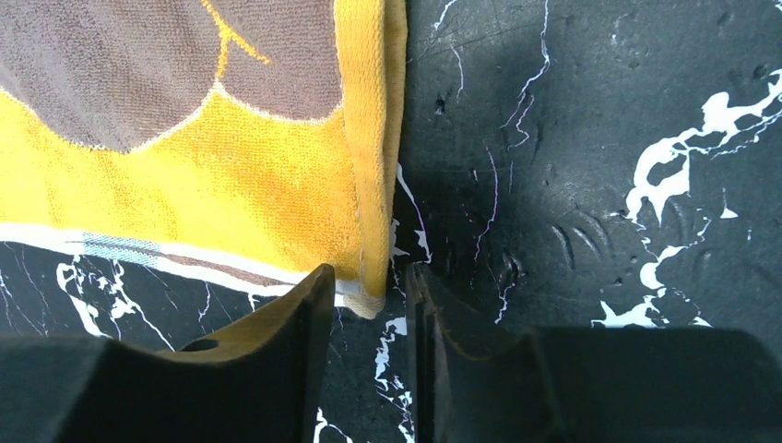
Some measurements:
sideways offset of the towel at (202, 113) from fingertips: 0.065m left
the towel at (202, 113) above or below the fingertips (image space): above
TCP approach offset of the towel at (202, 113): 0.052m
